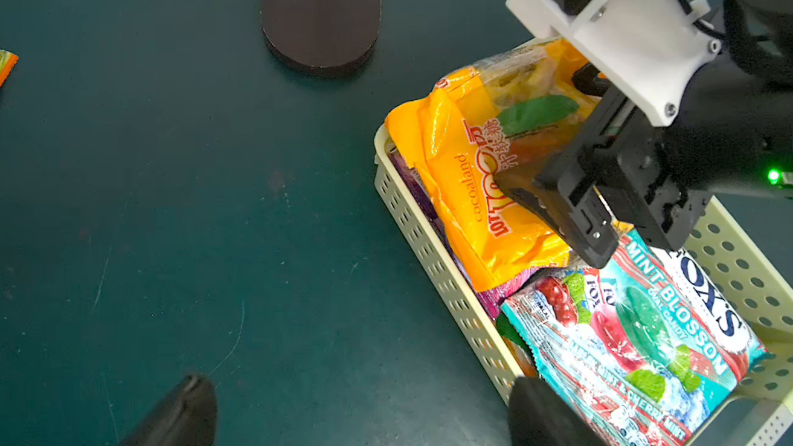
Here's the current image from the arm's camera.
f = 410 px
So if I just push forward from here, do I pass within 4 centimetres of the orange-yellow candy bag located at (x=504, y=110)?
No
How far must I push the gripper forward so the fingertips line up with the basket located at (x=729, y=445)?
94 millimetres
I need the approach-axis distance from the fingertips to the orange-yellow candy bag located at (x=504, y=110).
195 millimetres
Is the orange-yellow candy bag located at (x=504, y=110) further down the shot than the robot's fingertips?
No
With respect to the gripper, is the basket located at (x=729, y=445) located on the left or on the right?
Right
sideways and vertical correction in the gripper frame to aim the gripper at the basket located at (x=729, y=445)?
Right by 234 millimetres, down by 174 millimetres
